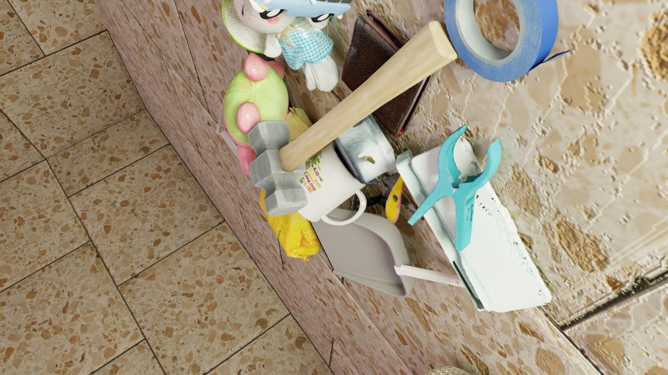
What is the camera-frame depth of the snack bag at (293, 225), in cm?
81.6
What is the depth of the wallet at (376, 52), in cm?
51.2
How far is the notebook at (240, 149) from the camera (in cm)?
99.0
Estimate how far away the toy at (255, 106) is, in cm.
74.5
